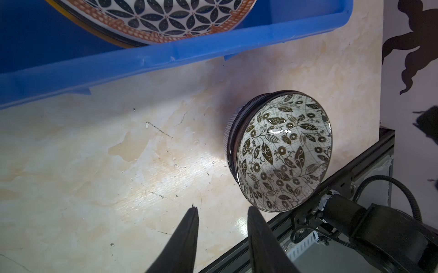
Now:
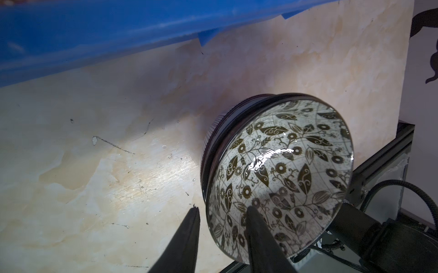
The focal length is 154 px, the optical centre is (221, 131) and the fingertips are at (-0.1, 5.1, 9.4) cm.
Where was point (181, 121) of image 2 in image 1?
[206, 114]
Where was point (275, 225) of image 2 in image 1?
[278, 190]
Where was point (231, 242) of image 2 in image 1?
[249, 193]
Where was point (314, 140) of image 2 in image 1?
[305, 126]
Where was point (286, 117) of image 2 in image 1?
[285, 109]
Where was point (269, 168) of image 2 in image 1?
[273, 151]
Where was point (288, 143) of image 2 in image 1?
[287, 131]
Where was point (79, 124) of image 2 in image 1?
[138, 112]
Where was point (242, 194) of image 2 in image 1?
[253, 168]
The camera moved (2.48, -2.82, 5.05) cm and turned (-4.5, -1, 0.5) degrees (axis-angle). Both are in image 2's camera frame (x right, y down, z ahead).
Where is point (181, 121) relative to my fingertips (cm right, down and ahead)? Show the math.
In image 1: (206, 114)
Lens distortion: small
With the camera's turn undone = (206, 114) rotated by (4.5, 1, -0.5) degrees = (208, 102)
Parallax in x = 208 - 181 = 27 px
Pixels from centre = 208 - 221 = -13 px
Depth = (focal length · move right - pixels from centre · move ahead) / parallax = (154 · 2.48 - (-13) · 5.05) / 27 = (381.92 - (-65.65)) / 27 = 447.57 / 27 = 16.6 cm
Right of the camera = (x - centre x) · depth / focal length = (181 - 221) · 16.6 / 154 = -4.3 cm
Down from the camera = (y - centre y) · depth / focal length = (121 - 131) · 16.6 / 154 = -1.1 cm
From the fingertips = (right, down, depth) - fingertips = (-4.3, -1.1, 16.6) - (-0.1, 5.1, 9.4) = (-4.2, -6.2, 7.2) cm
Is that point where the fingertips would close? no
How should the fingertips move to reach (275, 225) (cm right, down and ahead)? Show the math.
In image 1: (278, 190)
Lens distortion: small
With the camera's turn undone = (278, 190) rotated by (4.5, 1, -0.5) degrees = (280, 176)
Parallax in y = 176 - 225 = -49 px
Pixels from centre = 176 - 131 = 45 px
Depth = (focal length · move down - pixels from centre · move ahead) / parallax = (154 · (-2.82) - 45 · 5.05) / (-49) = (-434.28 - 227.25) / (-49) = -661.53 / (-49) = 13.5 cm
Right of the camera ≈ 4.7 cm
Down from the camera ≈ 7.8 cm
From the fingertips = (right, down, depth) - fingertips = (4.7, 7.8, 13.5) - (-0.1, 5.1, 9.4) = (4.8, 2.7, 4.1) cm
Is that point where the fingertips would close? no
